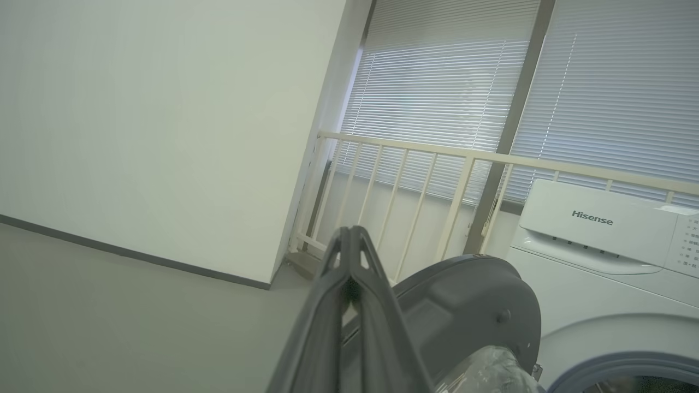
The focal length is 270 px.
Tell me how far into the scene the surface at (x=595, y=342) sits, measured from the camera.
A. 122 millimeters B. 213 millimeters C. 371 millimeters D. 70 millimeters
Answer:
C. 371 millimeters
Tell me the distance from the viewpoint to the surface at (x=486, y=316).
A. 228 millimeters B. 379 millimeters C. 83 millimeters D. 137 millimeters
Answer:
A. 228 millimeters
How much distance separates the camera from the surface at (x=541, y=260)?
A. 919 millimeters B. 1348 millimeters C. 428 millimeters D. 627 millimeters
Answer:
C. 428 millimeters
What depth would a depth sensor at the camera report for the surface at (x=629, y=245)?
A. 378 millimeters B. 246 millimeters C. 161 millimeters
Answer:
A. 378 millimeters
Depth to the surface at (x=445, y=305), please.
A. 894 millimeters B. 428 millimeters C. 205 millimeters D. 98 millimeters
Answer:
C. 205 millimeters
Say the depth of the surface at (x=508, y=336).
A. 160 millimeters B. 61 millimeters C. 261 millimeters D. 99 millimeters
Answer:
C. 261 millimeters
